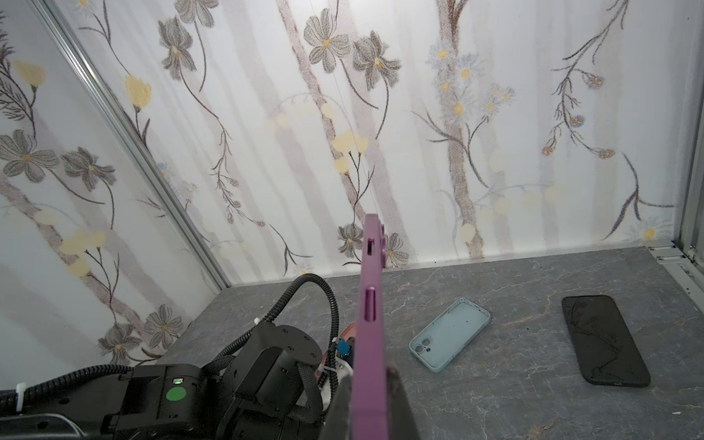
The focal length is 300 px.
In the real scene, point <427, 219> and point <234, 370> are separated by 20.9 inches, point to point.
In the real scene, point <279, 192> and point <250, 79> are separated by 10.3 inches, point to point.
In the real scene, point <126, 338> and point <538, 385> are separated by 36.3 inches, point to point.
The camera's distance to point <279, 192> is greater than its distance to point <538, 385> by 16.0 inches.
The range offset of point <250, 79> beyond point <116, 429> is 18.0 inches.
